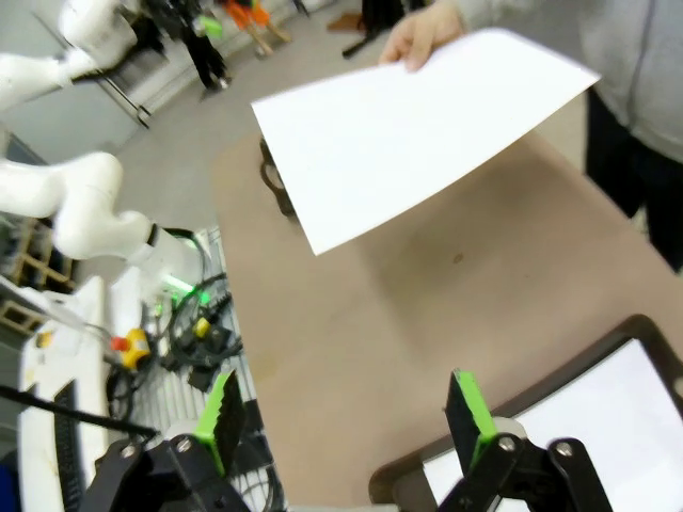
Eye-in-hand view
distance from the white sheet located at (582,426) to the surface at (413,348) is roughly 23.7 cm
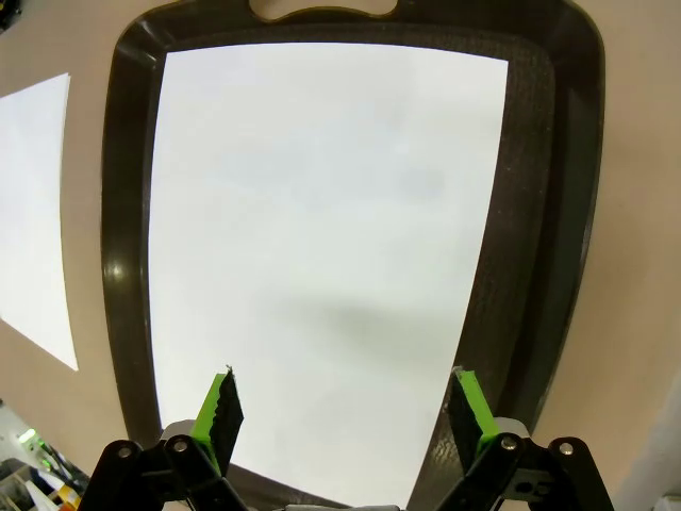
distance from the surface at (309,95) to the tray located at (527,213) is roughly 12.8 cm
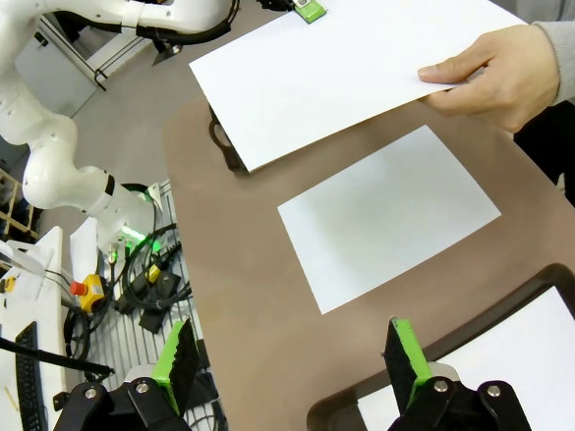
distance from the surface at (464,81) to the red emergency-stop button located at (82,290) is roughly 94.9 cm
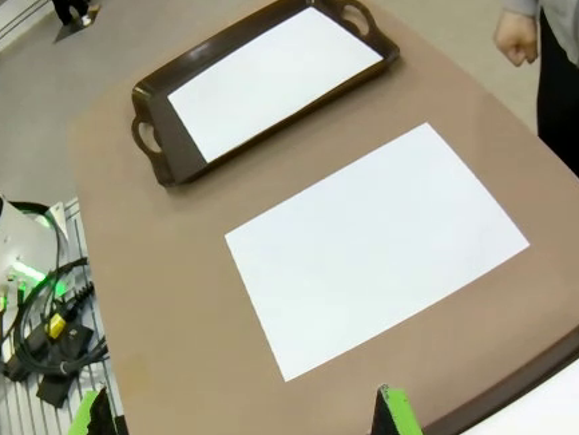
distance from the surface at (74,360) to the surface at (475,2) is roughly 217.6 cm
